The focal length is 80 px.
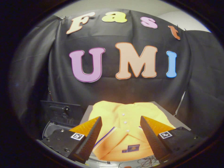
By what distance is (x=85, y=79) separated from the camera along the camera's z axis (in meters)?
0.590

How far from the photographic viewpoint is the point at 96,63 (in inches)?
21.13

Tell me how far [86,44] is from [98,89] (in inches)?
16.92

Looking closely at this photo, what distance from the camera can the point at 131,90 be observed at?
1.912 ft

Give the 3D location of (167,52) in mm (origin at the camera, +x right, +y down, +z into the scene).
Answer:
(465, -324, 475)

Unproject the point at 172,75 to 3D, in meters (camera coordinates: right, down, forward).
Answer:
(0.539, -0.098, 0.531)

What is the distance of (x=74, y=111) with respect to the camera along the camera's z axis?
0.374 metres

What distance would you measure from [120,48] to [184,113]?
1.174m

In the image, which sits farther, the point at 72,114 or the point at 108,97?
the point at 108,97

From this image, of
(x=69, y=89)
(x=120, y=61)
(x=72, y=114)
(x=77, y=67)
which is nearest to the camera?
(x=72, y=114)

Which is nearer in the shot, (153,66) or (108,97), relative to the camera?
(153,66)

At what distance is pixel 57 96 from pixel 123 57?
0.661 meters

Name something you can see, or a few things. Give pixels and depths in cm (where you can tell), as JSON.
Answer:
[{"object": "folded yellow polo shirt", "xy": [125, 121]}, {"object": "thin rod", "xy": [182, 97], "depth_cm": 64.1}]

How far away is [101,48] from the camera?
19.19 inches

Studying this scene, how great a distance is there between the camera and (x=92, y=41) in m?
0.486

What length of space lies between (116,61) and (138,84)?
0.851 feet

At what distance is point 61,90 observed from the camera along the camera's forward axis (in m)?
0.605

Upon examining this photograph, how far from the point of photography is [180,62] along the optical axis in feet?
1.619
